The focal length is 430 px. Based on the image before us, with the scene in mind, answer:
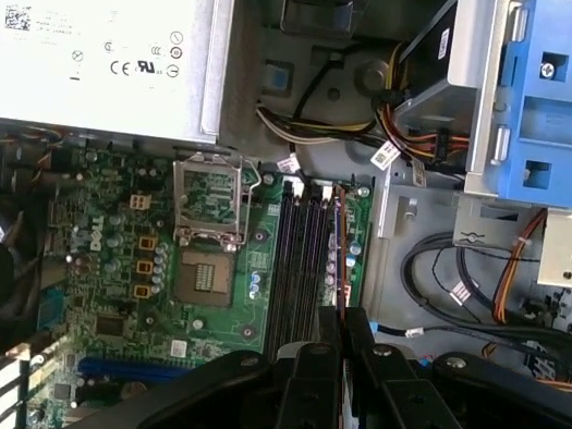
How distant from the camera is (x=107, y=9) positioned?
177mm

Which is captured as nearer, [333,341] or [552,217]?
[333,341]

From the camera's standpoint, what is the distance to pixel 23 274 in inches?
10.53

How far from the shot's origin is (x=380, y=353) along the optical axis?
117mm

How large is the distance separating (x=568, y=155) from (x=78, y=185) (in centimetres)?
31.3

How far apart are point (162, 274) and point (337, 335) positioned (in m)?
0.224

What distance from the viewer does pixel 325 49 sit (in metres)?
0.323

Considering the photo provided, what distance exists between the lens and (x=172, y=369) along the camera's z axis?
338mm

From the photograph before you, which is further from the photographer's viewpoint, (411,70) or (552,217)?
(411,70)

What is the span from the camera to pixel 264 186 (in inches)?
12.83

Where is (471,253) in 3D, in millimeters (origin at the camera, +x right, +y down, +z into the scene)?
(148, 31, 335)

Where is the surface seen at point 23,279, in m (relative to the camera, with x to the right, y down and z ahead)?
(-0.158, 0.039, 0.268)

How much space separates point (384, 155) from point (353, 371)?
19.7 cm

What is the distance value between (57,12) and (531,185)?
0.209 m

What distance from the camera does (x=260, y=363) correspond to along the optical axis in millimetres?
109

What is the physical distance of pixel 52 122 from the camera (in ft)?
0.597

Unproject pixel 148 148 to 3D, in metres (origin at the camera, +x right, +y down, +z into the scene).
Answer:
(-0.104, -0.050, 0.332)

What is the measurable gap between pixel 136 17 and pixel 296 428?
16.7 cm

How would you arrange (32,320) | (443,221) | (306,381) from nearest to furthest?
(306,381) → (32,320) → (443,221)

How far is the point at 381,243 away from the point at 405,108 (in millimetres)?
124

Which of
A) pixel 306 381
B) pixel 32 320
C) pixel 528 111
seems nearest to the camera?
pixel 306 381

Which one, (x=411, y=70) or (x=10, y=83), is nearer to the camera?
(x=10, y=83)

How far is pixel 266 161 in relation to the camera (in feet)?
1.091
